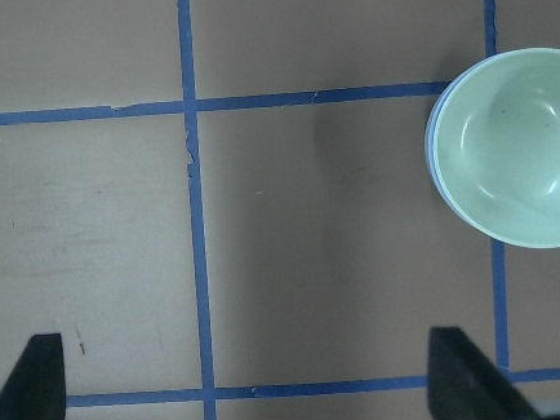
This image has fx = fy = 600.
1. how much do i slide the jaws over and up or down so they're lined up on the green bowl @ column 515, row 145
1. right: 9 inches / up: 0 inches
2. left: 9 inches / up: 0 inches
1
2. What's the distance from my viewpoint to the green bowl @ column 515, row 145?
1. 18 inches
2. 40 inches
1
